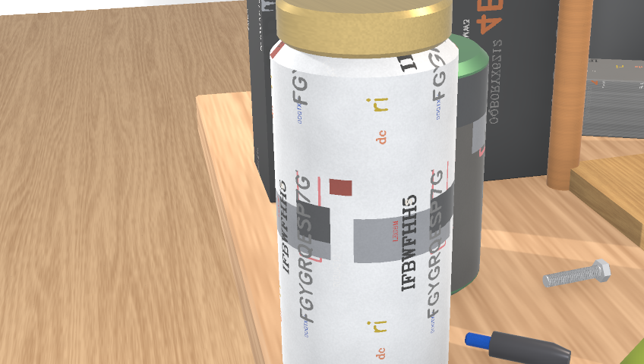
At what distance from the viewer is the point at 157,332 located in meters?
2.085

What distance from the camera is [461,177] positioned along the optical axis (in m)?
0.435

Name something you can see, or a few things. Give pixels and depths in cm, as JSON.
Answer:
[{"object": "jar", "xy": [364, 179], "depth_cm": 34.1}]

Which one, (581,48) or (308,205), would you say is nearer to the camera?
(308,205)

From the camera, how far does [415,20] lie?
327 mm

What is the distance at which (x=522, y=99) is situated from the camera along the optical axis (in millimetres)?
568

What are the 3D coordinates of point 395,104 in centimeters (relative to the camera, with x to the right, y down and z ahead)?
(2.4, -2.6, 33.2)

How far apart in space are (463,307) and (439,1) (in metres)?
0.165

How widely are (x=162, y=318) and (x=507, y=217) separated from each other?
167.8 cm

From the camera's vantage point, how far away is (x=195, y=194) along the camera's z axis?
2.742m

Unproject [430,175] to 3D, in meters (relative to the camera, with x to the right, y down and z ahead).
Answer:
(0.037, -0.002, 0.349)

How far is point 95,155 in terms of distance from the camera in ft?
9.945

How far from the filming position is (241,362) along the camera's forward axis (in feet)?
6.477

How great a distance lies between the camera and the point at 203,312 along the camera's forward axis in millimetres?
2158

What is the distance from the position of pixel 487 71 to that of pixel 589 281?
0.376 feet

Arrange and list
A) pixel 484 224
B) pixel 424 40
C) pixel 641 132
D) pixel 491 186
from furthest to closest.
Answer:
1. pixel 641 132
2. pixel 491 186
3. pixel 484 224
4. pixel 424 40

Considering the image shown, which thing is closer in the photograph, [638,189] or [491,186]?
[638,189]

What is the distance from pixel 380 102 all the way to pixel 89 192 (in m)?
2.528
